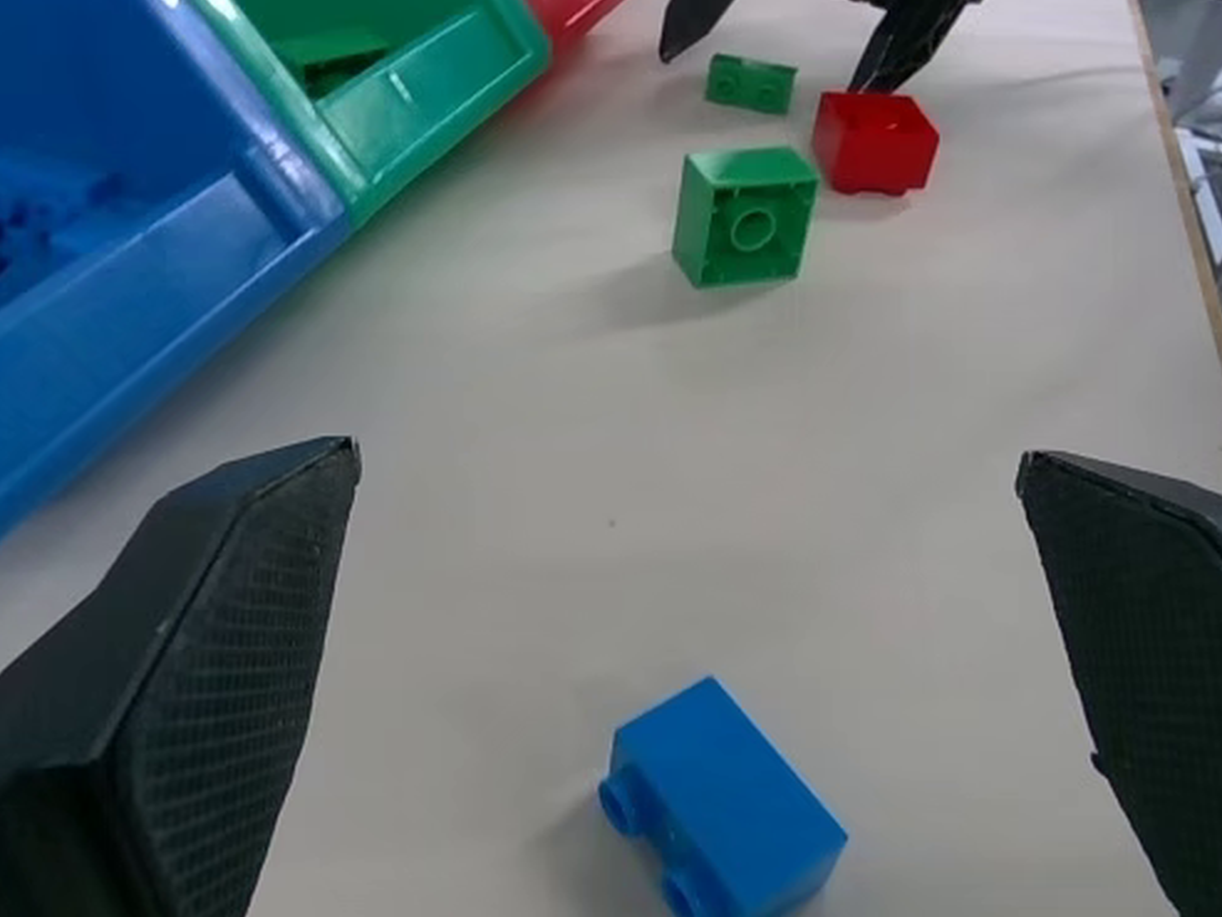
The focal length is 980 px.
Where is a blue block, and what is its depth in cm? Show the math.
Pixel: (722, 814)
Edges: (660, 858), (781, 757)
Size in the image = √((781 - 660)² + (858 - 757)²) = 158 px
Physical size ≈ 2.3 cm
Depth = focal length · physical size / size in the image = 980 · 2.3 / 158 = 14.3 cm
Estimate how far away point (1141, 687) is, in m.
0.079
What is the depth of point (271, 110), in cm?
21.4
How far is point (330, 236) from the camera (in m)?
0.219
